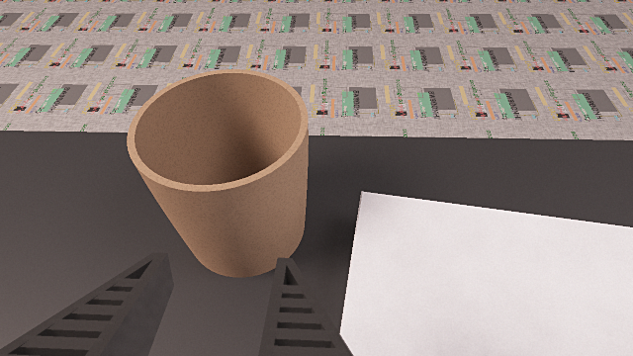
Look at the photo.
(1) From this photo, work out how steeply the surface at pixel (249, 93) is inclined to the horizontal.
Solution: 88°
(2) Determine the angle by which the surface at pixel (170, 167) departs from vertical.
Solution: 4°
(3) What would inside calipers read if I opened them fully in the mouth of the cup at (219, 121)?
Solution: 74 mm
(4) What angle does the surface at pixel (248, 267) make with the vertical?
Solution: 5°
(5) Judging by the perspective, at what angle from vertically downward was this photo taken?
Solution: 40°
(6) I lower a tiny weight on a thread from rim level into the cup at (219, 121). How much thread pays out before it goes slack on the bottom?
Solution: 80 mm
